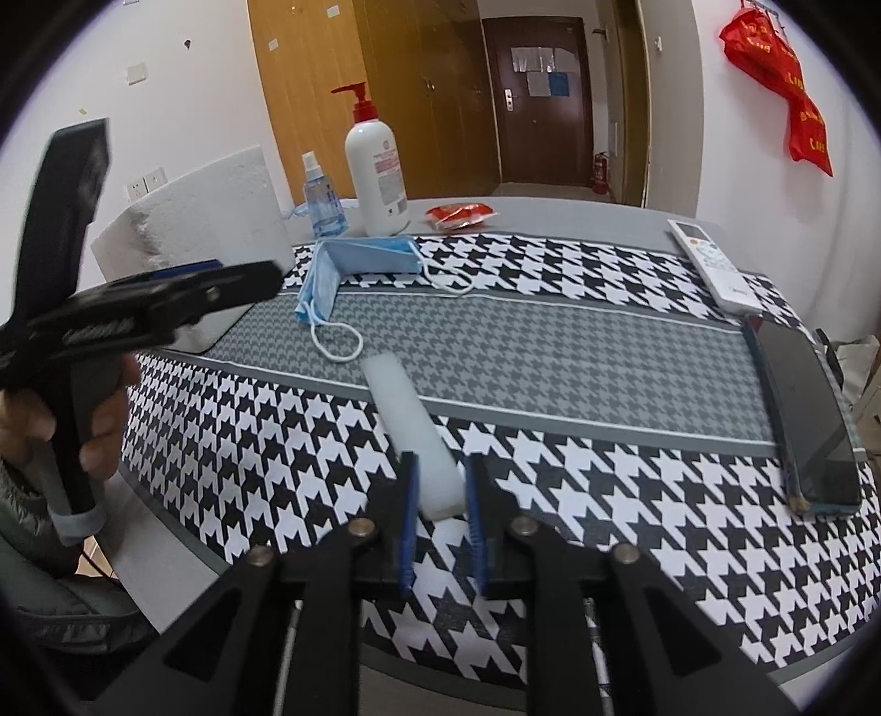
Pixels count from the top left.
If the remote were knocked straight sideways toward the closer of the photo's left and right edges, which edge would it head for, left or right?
Right
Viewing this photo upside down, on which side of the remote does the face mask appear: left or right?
Right
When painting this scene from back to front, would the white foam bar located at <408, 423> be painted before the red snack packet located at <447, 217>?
No
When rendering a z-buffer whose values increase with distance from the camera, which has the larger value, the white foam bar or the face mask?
The face mask
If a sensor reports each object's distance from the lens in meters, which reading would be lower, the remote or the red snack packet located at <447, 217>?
The remote
